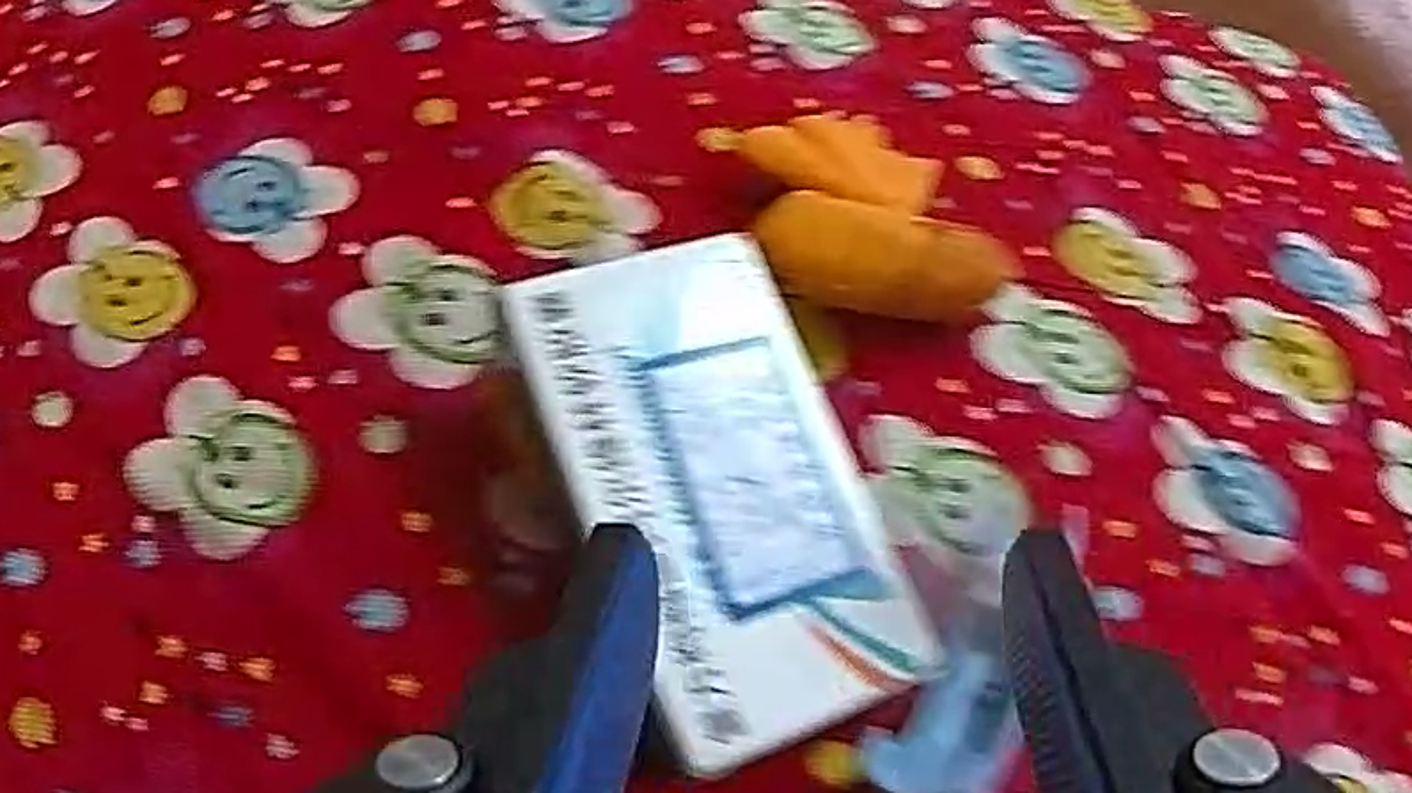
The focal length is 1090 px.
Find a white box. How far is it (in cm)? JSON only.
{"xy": [683, 419], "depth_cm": 18.2}
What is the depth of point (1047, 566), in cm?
11.0
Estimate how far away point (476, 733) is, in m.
0.081
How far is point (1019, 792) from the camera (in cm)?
18.2
